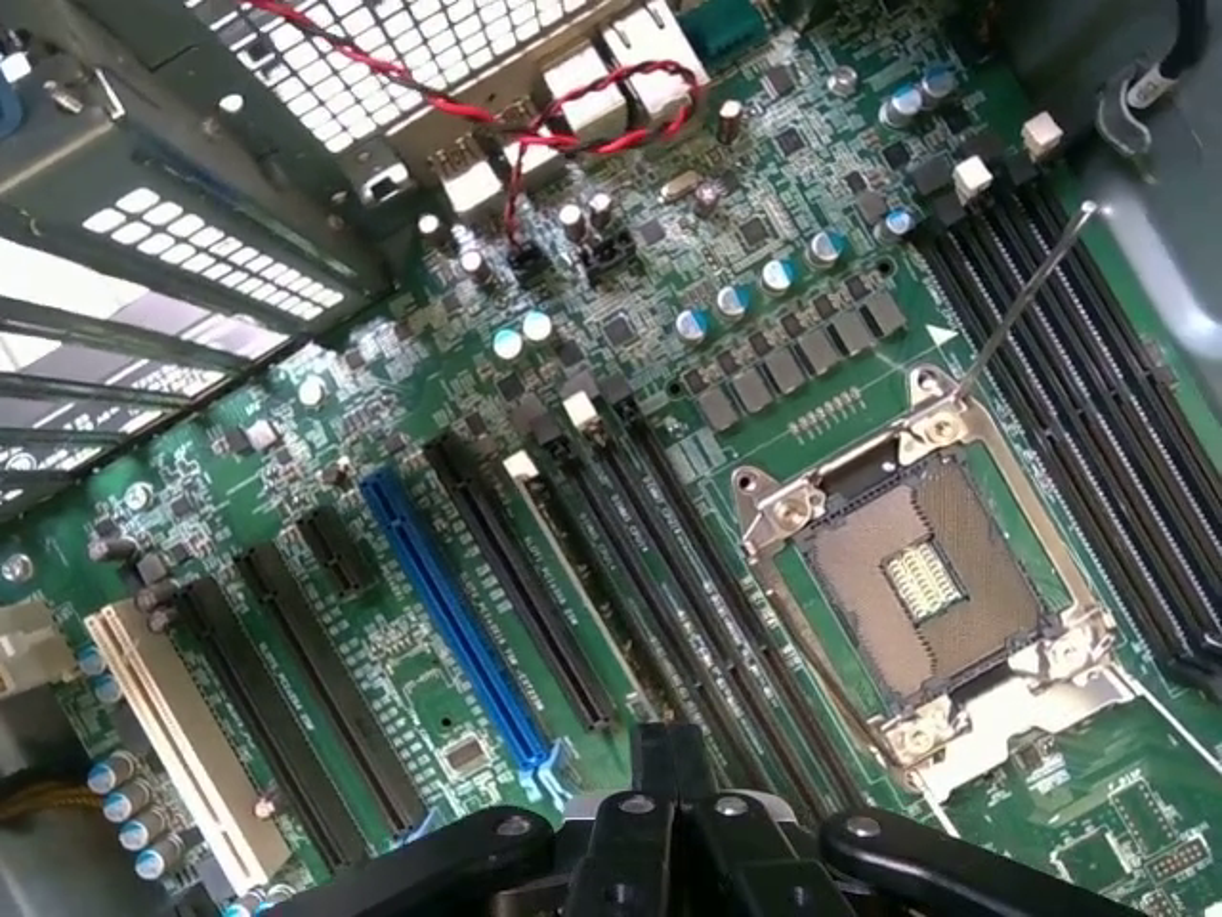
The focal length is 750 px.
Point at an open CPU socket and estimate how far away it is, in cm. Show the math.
Location: (927, 591)
Endpoints: (849, 452), (1018, 738)
Apparent size = √((1018 - 849)² + (738 - 452)²) = 332 px
Real size ≈ 8.7 cm
Distance = focal length × real size / apparent size = 750 × 8.7 / 332 = 19.7 cm
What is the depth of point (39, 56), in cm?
10.0
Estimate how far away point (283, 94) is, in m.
0.145
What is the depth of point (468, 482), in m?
0.202
